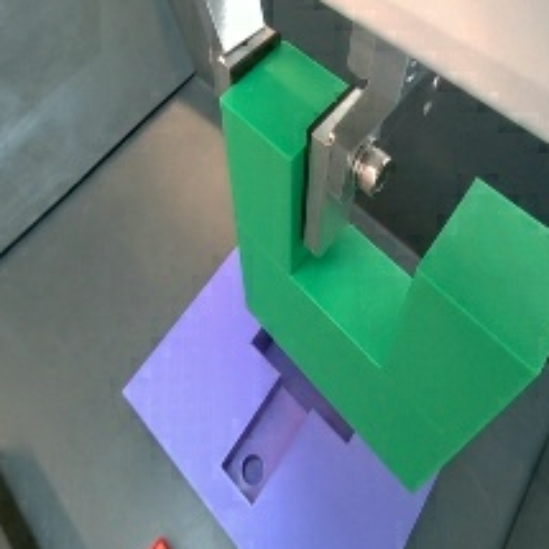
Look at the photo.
Input: Give me the range from the camera to point 233,266.
Output: 385 millimeters
Input: Give me the range from the camera to point 93,430.
Output: 380 millimeters
Input: Give me the range from the camera to point 473,213.
Output: 104 millimeters
Input: Give me the range from the camera to point 98,134.
Output: 510 millimeters
Input: Give me the range from the camera to point 427,368.
Output: 117 millimeters
Input: Give me the range from the camera to point 54,136.
Output: 484 millimeters
